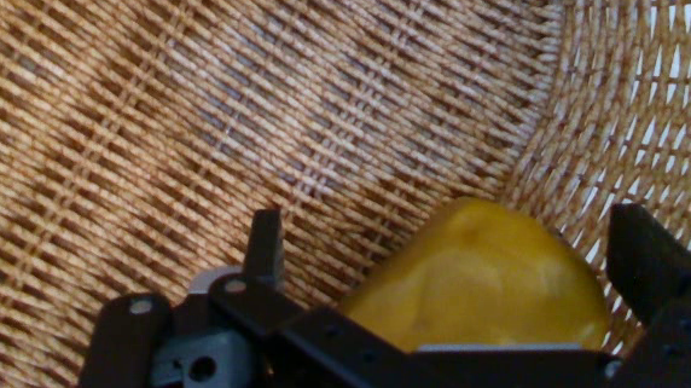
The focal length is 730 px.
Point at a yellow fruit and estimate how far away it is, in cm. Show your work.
Pixel: (480, 285)
Edge pixels: (370, 274), (593, 273)
Apparent size = sqrt((593 - 370)^2 + (274 - 273)^2) = 223 px
Real size: about 5.5 cm
Distance from the camera = focal length * real size / apparent size = 730 * 5.5 / 223 = 18.0 cm
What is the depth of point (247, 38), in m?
0.220
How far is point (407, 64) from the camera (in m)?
0.226
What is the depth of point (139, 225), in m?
0.213
